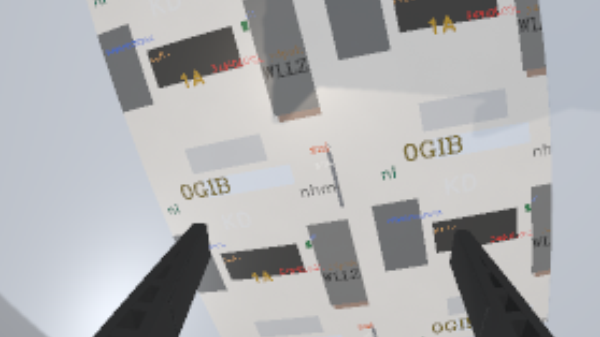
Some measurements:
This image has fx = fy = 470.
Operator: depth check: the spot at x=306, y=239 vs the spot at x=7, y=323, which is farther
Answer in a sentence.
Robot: Of the spot at x=306, y=239 and the spot at x=7, y=323, the more distant from the viewpoint is the spot at x=7, y=323.
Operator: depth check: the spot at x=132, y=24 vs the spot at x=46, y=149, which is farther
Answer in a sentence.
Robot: Of the spot at x=132, y=24 and the spot at x=46, y=149, the more distant from the viewpoint is the spot at x=46, y=149.
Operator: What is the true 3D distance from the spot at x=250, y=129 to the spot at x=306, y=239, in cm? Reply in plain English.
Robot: Straight-line distance, the spot at x=250, y=129 to the spot at x=306, y=239: 6.7 centimeters.
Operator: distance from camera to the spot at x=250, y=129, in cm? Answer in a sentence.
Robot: The spot at x=250, y=129 appears at a camera distance of 22.6 centimeters.
